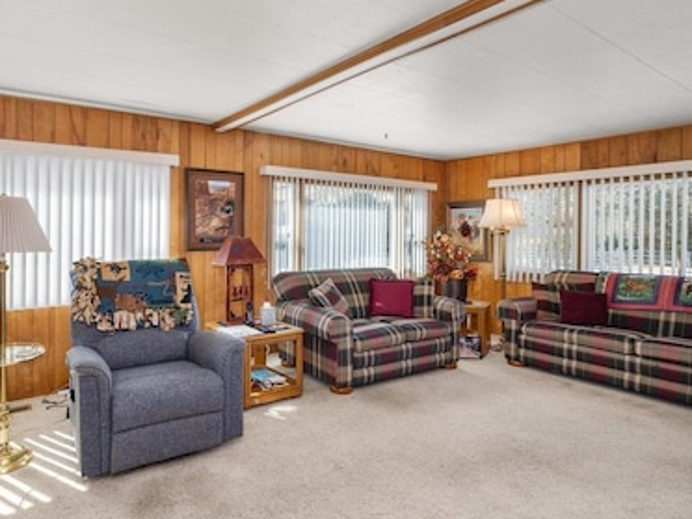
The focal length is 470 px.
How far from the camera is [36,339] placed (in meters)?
3.37

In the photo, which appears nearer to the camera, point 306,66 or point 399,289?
point 306,66

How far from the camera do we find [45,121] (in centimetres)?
329

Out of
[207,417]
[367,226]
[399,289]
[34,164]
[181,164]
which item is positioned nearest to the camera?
[207,417]

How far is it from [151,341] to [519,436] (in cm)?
242

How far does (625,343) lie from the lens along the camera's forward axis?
4308 mm

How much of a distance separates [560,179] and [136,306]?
480cm

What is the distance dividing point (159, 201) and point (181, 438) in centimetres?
220

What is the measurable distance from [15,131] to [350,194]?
3508 millimetres

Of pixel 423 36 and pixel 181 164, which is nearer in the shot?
pixel 423 36

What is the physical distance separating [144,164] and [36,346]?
1817 millimetres

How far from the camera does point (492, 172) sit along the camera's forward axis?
20.7ft

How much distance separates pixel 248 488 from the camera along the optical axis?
2387 millimetres

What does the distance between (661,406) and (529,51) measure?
2856 mm

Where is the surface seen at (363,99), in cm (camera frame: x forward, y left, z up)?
(371, -11, 128)

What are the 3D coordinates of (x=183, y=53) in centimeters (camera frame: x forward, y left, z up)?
(258, 97, 123)

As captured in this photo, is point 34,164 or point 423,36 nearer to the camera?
point 423,36

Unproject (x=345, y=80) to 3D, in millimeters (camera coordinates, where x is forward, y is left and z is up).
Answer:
(3108, 29, 1206)

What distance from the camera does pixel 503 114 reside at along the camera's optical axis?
4.32 meters

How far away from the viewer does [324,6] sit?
2.13 meters

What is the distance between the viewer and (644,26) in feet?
8.47

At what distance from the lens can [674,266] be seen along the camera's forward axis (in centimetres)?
516

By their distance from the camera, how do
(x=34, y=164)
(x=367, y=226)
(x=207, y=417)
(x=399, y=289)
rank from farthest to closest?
(x=367, y=226) > (x=399, y=289) > (x=34, y=164) > (x=207, y=417)
